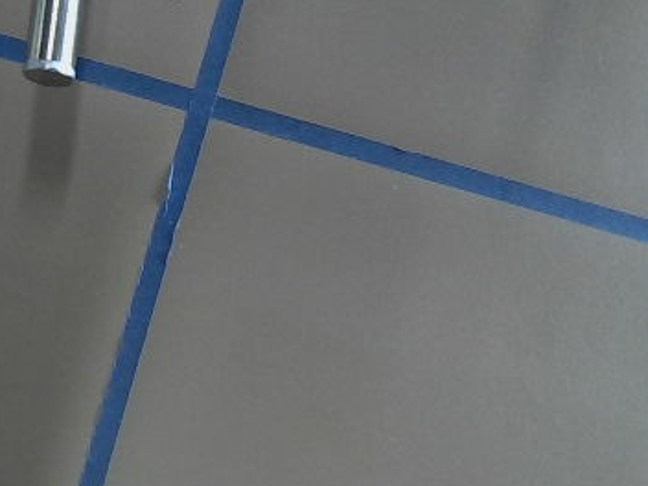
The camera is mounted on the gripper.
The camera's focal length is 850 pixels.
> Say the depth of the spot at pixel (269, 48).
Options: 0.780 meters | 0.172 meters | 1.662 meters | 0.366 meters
0.366 meters
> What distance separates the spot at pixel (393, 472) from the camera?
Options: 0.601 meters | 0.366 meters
0.366 meters
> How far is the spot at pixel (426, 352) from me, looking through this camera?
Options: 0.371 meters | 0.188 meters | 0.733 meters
0.371 meters
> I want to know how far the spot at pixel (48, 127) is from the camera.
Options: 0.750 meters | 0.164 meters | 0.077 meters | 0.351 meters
0.351 meters
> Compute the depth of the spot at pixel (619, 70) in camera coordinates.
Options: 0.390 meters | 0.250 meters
0.390 meters
